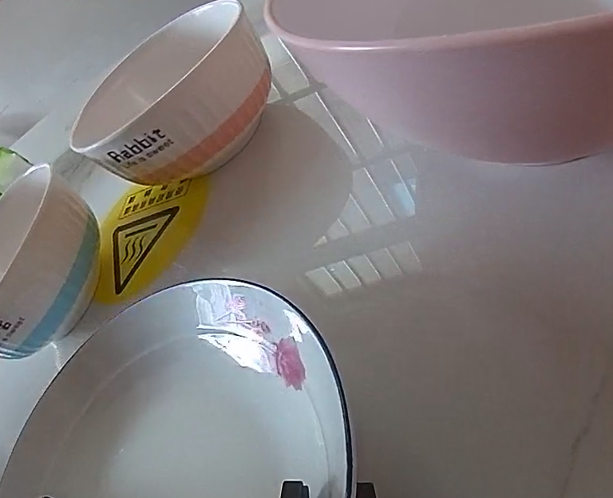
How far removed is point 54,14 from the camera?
3.188ft

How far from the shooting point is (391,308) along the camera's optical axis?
161 mm

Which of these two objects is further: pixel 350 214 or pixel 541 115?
pixel 350 214

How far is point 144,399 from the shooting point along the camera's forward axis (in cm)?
17.9

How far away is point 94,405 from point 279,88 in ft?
0.655

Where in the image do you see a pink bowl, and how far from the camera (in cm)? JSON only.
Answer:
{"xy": [508, 37], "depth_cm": 8.6}

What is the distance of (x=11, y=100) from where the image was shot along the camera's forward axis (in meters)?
1.144

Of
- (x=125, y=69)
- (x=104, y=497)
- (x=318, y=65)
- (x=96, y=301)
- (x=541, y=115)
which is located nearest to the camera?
(x=541, y=115)

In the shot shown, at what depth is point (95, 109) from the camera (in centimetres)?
26.9

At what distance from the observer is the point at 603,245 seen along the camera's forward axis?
0.137 metres

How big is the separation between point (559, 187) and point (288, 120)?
0.481 ft

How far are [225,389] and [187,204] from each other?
0.127 metres

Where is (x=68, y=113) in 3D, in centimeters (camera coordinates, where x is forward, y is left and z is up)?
(52.4, 27.7, 17.5)

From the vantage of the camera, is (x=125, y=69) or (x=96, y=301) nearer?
(x=96, y=301)

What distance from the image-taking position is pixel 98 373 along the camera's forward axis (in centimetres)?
19.0

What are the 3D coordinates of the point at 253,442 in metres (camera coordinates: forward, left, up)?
(0.145, 0.017, -0.060)

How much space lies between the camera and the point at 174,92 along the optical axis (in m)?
0.201

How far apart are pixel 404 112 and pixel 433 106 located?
1.3 cm
